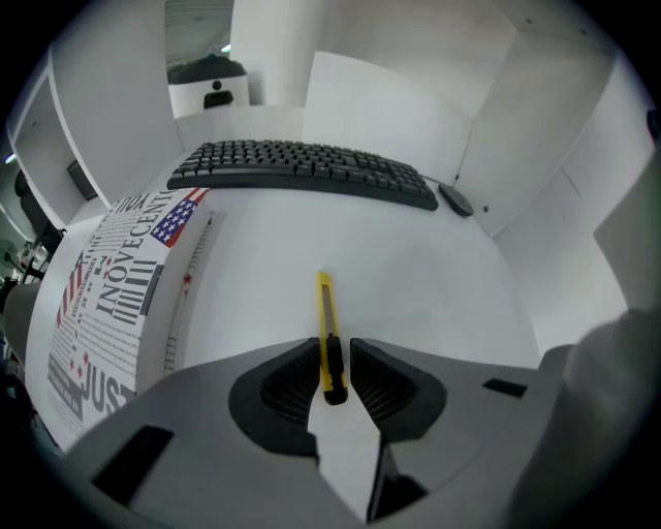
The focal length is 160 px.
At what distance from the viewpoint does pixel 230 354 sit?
9.0 cm

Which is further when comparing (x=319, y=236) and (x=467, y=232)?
(x=467, y=232)

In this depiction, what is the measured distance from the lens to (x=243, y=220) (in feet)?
0.50

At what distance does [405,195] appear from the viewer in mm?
219

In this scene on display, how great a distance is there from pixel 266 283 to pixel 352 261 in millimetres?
81

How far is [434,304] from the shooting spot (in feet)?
0.47

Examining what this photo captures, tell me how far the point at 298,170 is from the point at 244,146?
0.441ft

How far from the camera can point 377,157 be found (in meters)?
0.26

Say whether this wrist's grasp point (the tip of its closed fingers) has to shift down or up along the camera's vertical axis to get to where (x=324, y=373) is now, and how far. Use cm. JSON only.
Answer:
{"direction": "down", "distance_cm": 2.4}

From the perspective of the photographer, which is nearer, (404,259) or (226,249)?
(226,249)

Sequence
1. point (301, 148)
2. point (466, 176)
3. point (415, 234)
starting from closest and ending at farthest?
point (415, 234), point (301, 148), point (466, 176)

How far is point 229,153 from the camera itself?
0.19 meters

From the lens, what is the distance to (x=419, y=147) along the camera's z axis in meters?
0.28

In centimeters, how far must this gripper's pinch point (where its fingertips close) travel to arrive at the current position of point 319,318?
2.2

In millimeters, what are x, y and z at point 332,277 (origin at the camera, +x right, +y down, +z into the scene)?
(0, 13, 138)

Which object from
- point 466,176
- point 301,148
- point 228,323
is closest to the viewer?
point 228,323

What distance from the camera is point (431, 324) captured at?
12.9cm

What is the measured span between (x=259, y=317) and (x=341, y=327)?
0.06m

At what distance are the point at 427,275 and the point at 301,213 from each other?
16.0 centimetres

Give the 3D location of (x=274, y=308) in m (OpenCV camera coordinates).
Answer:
(-0.045, 0.035, 0.114)

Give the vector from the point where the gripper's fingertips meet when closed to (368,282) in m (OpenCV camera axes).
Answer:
(0.025, -0.035, 0.032)

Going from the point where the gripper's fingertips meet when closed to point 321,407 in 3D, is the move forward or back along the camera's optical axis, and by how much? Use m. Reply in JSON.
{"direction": "back", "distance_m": 0.026}

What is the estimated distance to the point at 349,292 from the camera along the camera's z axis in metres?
0.13

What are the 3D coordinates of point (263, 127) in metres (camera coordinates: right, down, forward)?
(-0.136, -0.269, 0.237)

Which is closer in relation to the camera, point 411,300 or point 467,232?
point 411,300

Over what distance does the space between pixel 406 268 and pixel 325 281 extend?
9.2cm

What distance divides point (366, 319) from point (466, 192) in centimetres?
41.9
